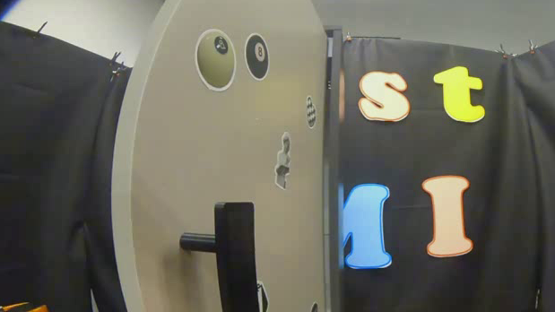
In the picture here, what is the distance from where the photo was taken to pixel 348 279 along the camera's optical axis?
763mm

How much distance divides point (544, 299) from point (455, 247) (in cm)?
35.6

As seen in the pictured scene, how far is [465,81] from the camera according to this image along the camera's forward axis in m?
0.884

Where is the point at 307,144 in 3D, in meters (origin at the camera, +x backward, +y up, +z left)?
(-0.379, 0.017, -0.040)

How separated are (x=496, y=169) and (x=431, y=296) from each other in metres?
0.534

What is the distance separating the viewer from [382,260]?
757 mm

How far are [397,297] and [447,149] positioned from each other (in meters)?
0.577

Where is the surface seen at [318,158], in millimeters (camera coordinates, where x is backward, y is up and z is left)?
(-411, -3, -59)

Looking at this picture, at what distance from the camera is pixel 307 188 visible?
1.205 ft

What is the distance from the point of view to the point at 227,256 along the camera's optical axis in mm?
150

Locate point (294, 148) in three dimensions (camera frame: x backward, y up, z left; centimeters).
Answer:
(-34.5, 1.0, -2.0)

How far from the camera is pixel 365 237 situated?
2.589 feet

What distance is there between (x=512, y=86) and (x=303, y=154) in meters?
0.993

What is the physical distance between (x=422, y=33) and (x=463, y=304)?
1212mm

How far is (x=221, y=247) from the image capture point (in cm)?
15.2

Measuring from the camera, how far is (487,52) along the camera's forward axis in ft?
2.960

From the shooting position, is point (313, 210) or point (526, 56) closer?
point (313, 210)

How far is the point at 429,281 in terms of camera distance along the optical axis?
70.1 centimetres

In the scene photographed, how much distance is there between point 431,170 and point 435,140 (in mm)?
123

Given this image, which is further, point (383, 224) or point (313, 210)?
point (383, 224)

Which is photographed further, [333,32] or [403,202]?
[403,202]
